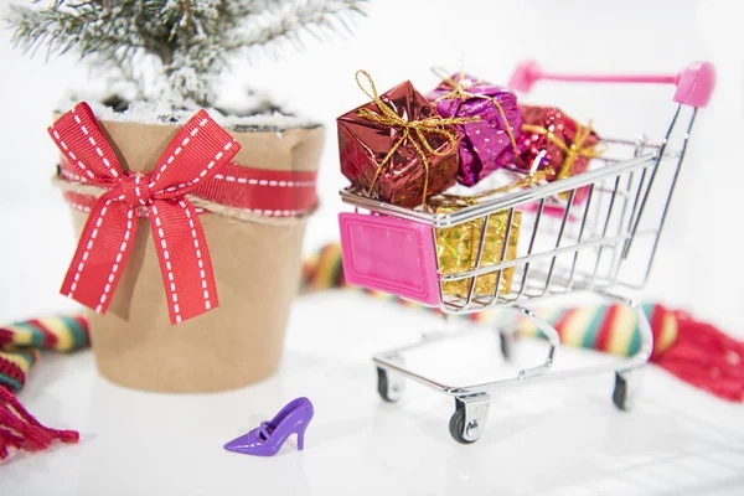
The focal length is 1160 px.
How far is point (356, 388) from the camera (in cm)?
34.5
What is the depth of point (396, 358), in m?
0.336
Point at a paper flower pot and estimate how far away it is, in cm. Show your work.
Location: (234, 267)
Endpoints: (158, 391), (259, 133)
Span in the image = sqrt((259 - 158)^2 + (391 - 133)^2) = 277 px
True span ≈ 7.9 cm
Depth = focal length * true span / span in the image = 1160 * 7.9 / 277 = 33.1 cm
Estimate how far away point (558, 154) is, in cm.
32.8
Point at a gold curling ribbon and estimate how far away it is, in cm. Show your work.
Location: (408, 130)
Endpoints: (355, 77), (445, 155)
Span in the image = sqrt((445 - 355)^2 + (155 - 77)^2) = 119 px
True span ≈ 3.0 cm
Depth = focal length * true span / span in the image = 1160 * 3.0 / 119 = 29.2 cm
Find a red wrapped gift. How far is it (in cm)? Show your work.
Location: (398, 146)
Endpoints: (351, 110), (449, 186)
Span in the image = sqrt((449 - 351)^2 + (186 - 110)^2) = 124 px
True span ≈ 3.2 cm
Depth = focal length * true span / span in the image = 1160 * 3.2 / 124 = 29.9 cm
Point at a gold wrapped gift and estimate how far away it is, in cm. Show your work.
Location: (468, 244)
Endpoints: (459, 197), (489, 295)
Span in the image = sqrt((489 - 459)^2 + (295 - 197)^2) = 102 px
True span ≈ 2.7 cm
Depth = focal length * true span / span in the image = 1160 * 2.7 / 102 = 30.7 cm
